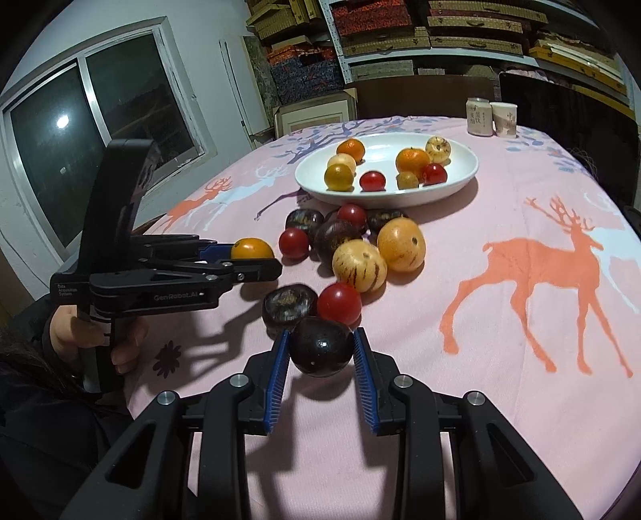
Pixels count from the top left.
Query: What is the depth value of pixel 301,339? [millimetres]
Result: 113
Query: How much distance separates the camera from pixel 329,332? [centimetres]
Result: 11.3
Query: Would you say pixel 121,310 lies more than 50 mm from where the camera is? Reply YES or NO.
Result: YES
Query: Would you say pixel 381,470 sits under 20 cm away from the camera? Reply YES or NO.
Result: YES
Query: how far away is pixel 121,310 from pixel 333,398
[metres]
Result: 0.134
